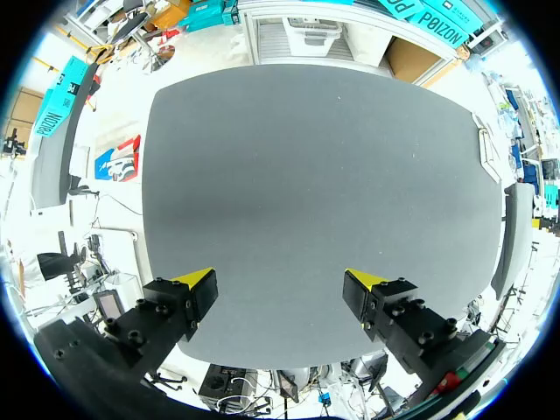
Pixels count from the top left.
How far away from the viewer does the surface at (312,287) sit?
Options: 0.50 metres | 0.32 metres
0.32 metres
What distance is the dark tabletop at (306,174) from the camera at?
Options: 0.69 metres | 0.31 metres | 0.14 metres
0.31 metres
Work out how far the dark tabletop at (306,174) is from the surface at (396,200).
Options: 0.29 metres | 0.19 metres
0.19 metres
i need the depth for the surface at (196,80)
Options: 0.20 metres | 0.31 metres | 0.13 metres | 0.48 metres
0.31 metres
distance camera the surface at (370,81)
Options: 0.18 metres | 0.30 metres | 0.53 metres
0.30 metres
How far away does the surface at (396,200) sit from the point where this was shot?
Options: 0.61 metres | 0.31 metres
0.31 metres
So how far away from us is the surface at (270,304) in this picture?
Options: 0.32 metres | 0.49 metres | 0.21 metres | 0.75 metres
0.32 metres
